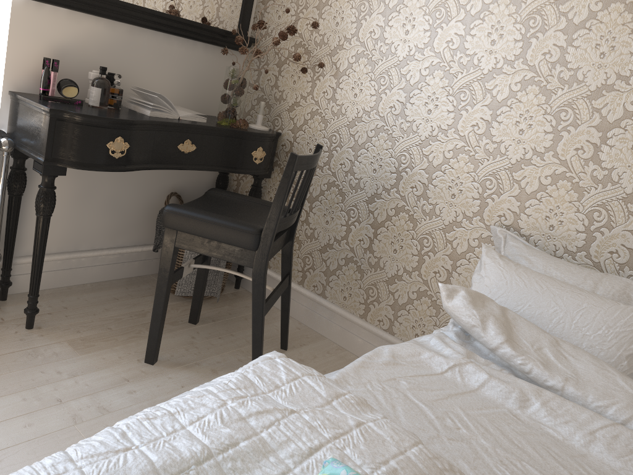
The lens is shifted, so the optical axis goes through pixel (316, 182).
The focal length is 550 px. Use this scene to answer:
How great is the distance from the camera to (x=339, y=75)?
95.2 inches

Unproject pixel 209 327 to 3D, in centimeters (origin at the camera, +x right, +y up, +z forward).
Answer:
(-45, -61, 231)

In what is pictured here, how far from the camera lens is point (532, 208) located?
1872 mm

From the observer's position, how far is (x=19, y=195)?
2.08 m

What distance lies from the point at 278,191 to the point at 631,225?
3.60 feet

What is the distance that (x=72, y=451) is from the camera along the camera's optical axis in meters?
0.77

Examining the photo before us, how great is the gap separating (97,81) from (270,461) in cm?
167

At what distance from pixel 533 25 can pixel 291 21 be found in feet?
3.30

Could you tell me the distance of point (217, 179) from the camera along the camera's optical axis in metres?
2.84

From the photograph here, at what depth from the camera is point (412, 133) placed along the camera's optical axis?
2.18m

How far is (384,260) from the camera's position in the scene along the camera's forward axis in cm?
226

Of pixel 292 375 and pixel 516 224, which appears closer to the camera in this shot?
pixel 292 375

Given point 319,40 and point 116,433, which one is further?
point 319,40

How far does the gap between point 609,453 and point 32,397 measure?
1540mm

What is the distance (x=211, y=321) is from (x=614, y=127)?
1716 mm

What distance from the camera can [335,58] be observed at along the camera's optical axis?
2428 mm

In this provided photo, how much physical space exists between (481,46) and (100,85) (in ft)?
4.69

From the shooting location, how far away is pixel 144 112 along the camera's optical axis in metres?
2.20

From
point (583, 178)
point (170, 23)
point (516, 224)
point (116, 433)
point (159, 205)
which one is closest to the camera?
point (116, 433)

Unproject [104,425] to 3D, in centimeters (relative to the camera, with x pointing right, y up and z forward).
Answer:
(-62, -70, 158)

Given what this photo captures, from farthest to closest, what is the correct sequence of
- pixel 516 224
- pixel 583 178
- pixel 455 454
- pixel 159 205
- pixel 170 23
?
pixel 159 205
pixel 170 23
pixel 516 224
pixel 583 178
pixel 455 454

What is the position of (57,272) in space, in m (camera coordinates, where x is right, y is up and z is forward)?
(-1.11, -0.39, 2.35)

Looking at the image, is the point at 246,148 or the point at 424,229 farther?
the point at 246,148
